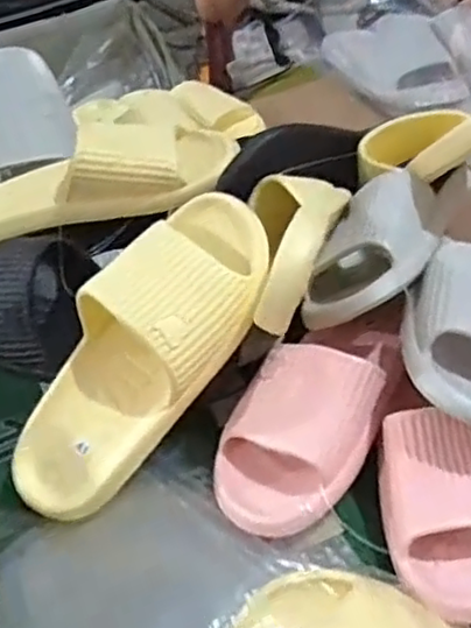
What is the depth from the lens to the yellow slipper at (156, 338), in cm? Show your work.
Edge pixels: (253, 212), (18, 495)
Physical size parallel to the image plane: about 26.6 cm
Size in pixels = sqrt((253 - 18)^2 + (495 - 212)^2) = 368 px
Focal length: about 760 px
Distance from the camera = focal length * physical size / size in pixels = 760 * 26.6 / 368 = 54.9 cm
